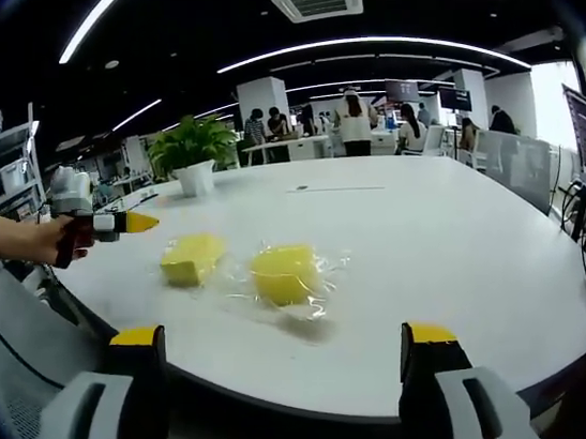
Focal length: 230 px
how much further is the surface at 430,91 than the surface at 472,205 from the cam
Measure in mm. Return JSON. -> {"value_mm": 4993}
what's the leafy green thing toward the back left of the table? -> It's a potted plant in a white planter.
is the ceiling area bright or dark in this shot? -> The ceiling is mostly dark, with bright white strip lights running across it.
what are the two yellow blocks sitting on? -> the white table
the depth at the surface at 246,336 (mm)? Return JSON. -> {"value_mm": 210}
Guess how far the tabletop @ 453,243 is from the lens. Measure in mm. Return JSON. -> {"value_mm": 296}
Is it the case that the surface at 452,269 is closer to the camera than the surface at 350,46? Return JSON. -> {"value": true}
